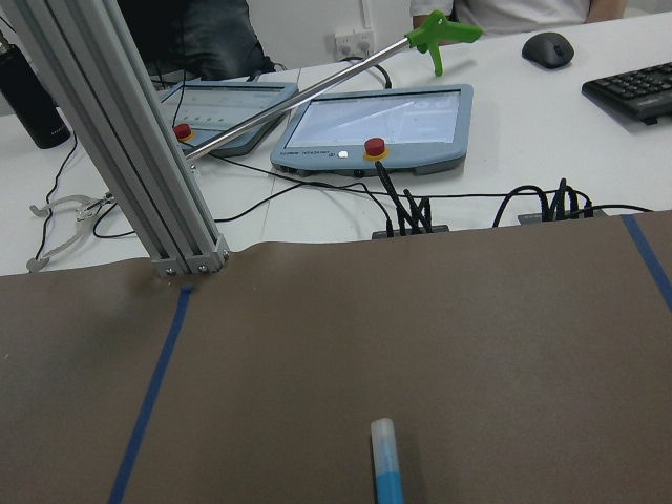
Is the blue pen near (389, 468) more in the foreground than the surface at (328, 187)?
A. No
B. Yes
B.
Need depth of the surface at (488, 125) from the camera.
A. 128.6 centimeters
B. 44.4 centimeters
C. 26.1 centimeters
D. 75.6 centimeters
D.
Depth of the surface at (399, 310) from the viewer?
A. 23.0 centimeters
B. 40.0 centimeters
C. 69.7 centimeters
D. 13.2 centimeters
B.
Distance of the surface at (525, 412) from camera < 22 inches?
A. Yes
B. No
A.
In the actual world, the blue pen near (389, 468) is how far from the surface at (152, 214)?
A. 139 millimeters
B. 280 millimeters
B.
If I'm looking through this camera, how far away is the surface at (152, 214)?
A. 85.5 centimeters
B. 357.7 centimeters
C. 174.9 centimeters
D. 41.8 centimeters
D.
